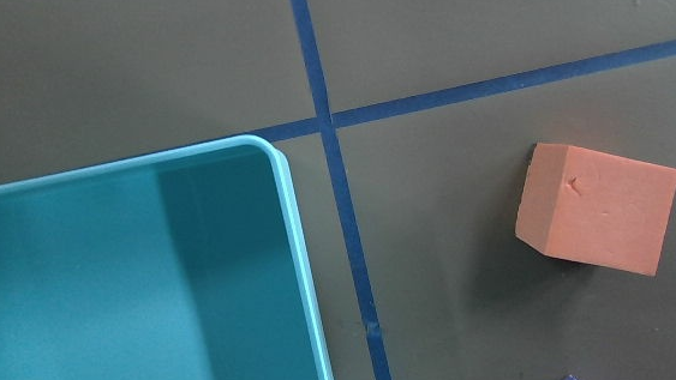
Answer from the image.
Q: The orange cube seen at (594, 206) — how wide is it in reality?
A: My estimate is 8.0 centimeters.
